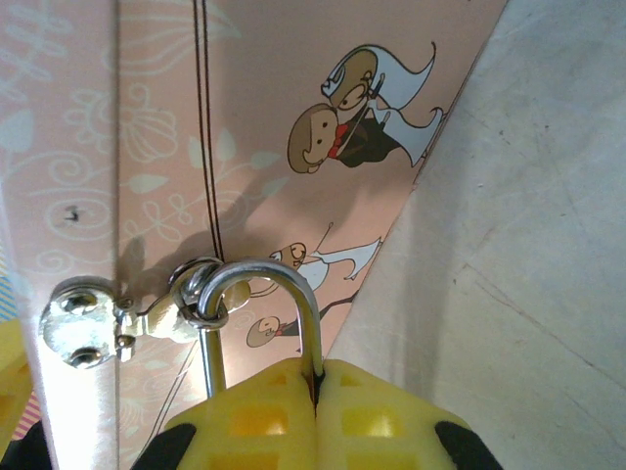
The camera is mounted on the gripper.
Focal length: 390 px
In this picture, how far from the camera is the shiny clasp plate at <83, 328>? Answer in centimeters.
6.9 cm
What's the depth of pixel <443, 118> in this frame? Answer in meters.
0.088 m
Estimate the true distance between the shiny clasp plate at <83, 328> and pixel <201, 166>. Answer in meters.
0.037 m
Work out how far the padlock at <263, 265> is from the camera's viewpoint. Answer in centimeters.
7.7 cm
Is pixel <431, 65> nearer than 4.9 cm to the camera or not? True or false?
false
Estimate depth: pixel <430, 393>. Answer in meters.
0.102 m
